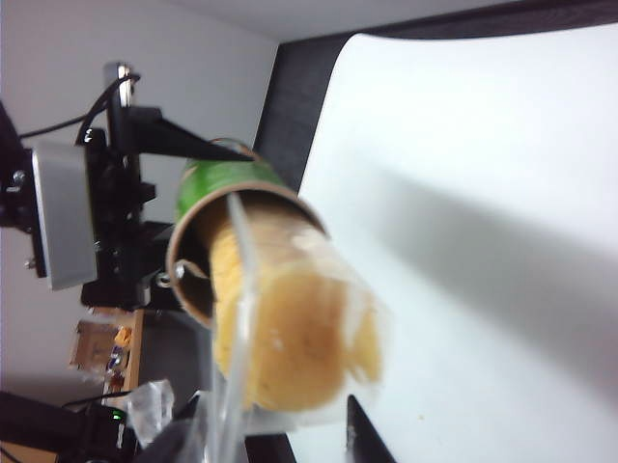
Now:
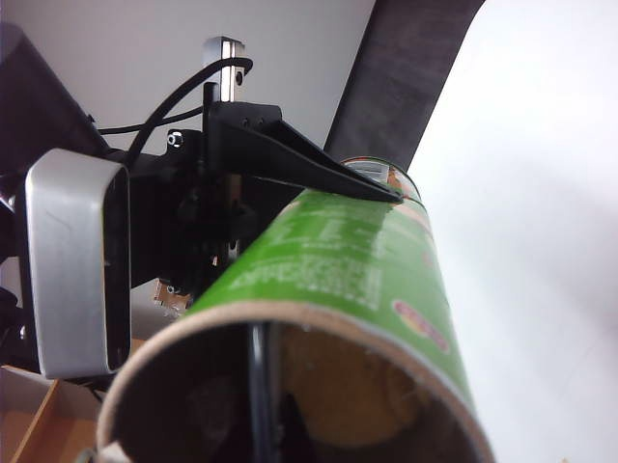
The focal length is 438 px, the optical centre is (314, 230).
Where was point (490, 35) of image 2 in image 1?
[349, 74]
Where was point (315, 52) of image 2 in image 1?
[224, 101]
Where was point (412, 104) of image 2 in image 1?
hidden
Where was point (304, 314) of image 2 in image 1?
moved
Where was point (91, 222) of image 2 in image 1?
moved
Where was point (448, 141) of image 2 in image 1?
[327, 164]
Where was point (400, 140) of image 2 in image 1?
hidden
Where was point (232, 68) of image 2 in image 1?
moved
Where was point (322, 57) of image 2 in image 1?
[231, 105]
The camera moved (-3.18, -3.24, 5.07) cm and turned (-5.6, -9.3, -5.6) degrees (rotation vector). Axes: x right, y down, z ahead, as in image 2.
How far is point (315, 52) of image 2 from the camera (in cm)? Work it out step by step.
Same point in image 1: (224, 101)
Lens distortion: small
With the camera's turn undone = (224, 101) rotated by (5.6, 9.3, 5.6) degrees = (310, 51)
Disparity in x = 310 - 315 = -5 px, too small to triangulate
Depth: about 283.8 cm
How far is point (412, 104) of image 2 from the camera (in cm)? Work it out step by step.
Same point in image 1: hidden, so can't triangulate
Depth: about 216.5 cm
